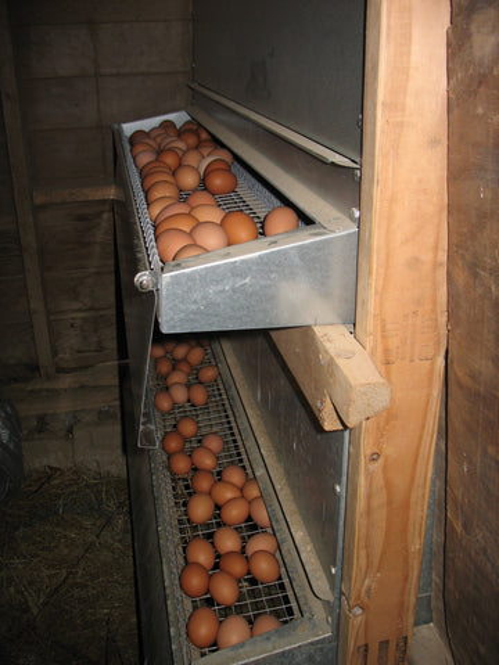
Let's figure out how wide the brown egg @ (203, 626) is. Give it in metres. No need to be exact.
0.04 metres
